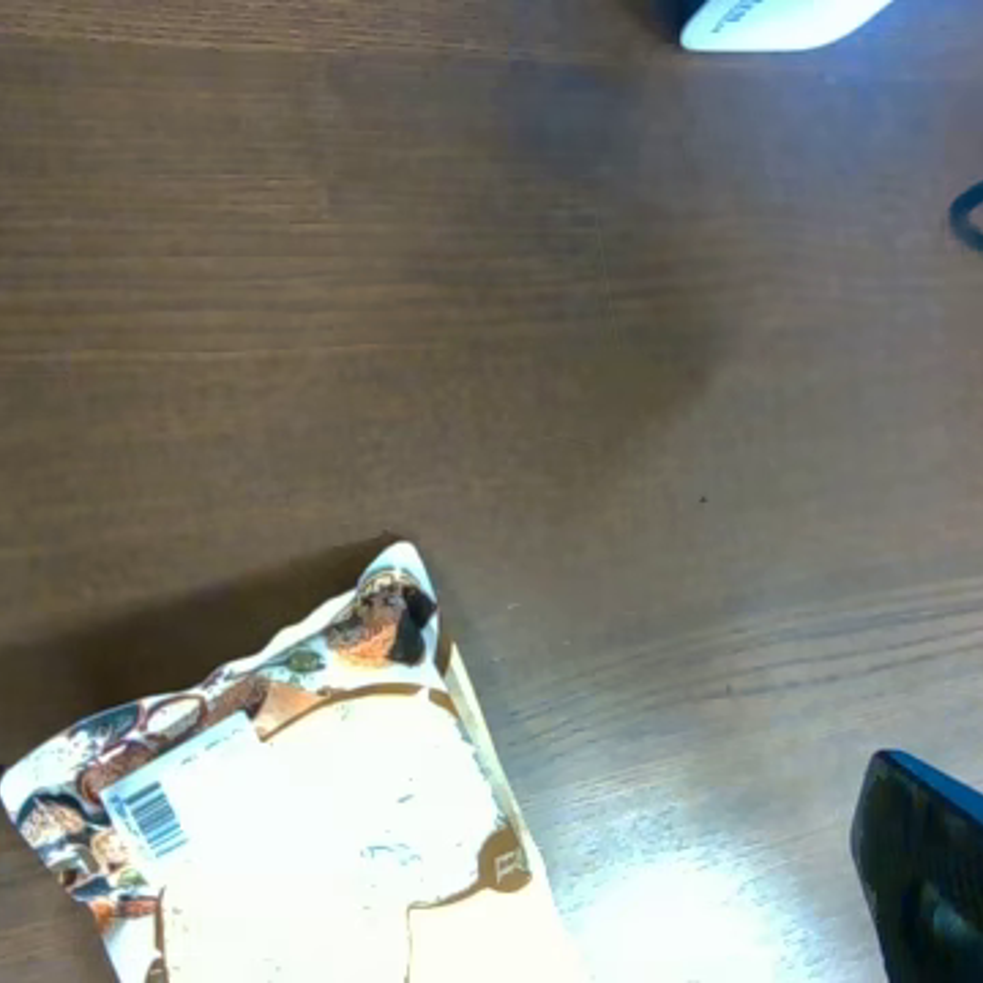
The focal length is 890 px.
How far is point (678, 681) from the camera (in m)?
0.373
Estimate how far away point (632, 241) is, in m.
0.359
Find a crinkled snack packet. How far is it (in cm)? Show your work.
Position in the image: (271, 820)
Edge pixels: (96, 917), (494, 758)
Apparent span = √((494 − 96)² + (917 − 758)²) = 429 px
True span ≈ 14.2 cm
Depth = focal length × true span ÷ apparent span = 890 × 14.2 ÷ 429 = 29.5 cm
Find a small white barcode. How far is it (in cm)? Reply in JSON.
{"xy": [151, 806], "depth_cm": 27.1}
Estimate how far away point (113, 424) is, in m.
0.292
